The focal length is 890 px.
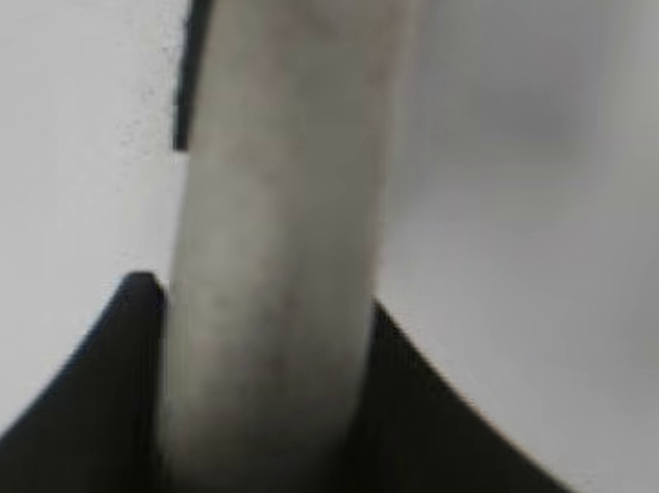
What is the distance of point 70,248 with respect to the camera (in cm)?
23.3

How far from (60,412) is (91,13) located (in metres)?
0.139

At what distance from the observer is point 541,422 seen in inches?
10.87

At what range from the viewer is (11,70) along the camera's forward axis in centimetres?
20.7

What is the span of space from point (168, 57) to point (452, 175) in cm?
7.8

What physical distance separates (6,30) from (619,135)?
0.498 feet

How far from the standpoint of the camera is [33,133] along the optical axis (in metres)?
0.216

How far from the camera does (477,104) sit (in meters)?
0.221

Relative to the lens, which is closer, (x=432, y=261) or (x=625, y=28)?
(x=625, y=28)

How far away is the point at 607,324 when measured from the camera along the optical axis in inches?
10.19

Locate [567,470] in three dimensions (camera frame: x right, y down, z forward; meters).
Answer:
(0.071, 0.067, 0.286)

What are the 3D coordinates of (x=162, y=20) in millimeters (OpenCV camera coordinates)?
(-39, -53, 204)

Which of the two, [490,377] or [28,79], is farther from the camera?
[490,377]

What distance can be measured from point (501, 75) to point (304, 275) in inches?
5.85

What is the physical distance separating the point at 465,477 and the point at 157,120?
0.158 metres

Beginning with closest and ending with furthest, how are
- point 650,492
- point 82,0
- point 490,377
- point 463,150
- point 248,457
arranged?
point 248,457 → point 82,0 → point 463,150 → point 490,377 → point 650,492

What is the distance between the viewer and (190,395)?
0.289 feet

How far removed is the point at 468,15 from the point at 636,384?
0.406 ft

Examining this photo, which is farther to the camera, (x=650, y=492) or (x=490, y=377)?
(x=650, y=492)

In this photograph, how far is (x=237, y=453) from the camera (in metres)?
0.087

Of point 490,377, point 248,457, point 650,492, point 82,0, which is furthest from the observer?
point 650,492

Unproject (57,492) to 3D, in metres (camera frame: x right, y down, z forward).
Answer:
(-0.022, 0.020, 0.072)

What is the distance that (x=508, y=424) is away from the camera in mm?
275
